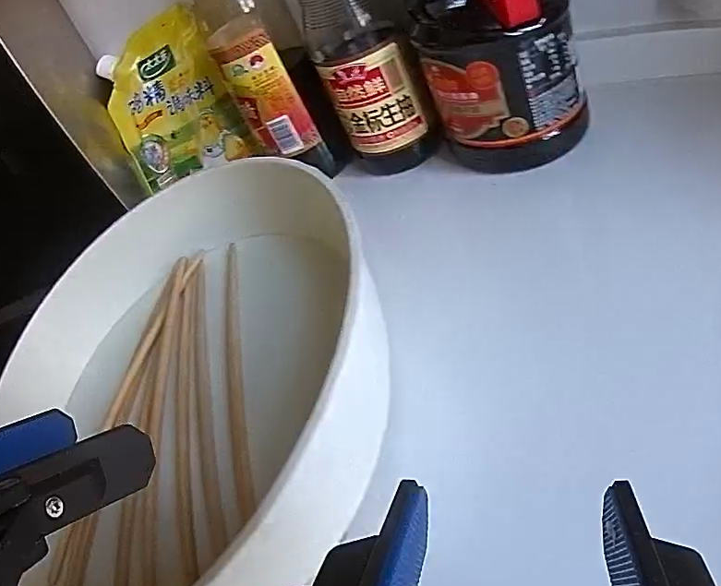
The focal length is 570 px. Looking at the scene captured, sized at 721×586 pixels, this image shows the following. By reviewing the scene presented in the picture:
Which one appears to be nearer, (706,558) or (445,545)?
(706,558)

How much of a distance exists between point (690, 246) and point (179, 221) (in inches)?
12.56

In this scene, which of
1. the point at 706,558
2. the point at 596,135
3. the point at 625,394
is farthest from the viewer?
the point at 596,135

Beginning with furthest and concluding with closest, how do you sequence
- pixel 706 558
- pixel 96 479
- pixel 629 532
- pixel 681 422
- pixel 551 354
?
pixel 551 354 → pixel 681 422 → pixel 706 558 → pixel 96 479 → pixel 629 532

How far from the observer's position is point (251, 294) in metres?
0.341

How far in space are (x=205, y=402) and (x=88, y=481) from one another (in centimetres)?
17.2

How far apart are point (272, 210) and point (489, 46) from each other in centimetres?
16.1

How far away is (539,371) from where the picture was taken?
254 millimetres

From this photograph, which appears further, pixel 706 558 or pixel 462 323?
pixel 462 323

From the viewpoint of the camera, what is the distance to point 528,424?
0.239m

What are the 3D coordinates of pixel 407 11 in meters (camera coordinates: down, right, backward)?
(-0.170, 0.019, -0.314)

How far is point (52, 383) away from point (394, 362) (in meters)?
0.256

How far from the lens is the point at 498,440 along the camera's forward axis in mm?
241

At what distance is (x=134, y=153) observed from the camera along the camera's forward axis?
479mm

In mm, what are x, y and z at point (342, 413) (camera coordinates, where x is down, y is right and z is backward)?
(43, -7, -202)

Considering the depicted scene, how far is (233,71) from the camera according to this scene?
1.178ft

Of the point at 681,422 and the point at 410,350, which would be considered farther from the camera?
the point at 410,350

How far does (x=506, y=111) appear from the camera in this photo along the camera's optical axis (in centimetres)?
31.6

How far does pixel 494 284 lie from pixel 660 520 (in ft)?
0.501

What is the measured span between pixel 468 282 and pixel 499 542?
0.145 metres

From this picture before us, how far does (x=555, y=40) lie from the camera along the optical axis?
0.948 ft

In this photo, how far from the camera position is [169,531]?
0.260 m

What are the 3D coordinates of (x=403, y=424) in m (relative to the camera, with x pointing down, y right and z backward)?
(0.063, 0.020, -0.269)
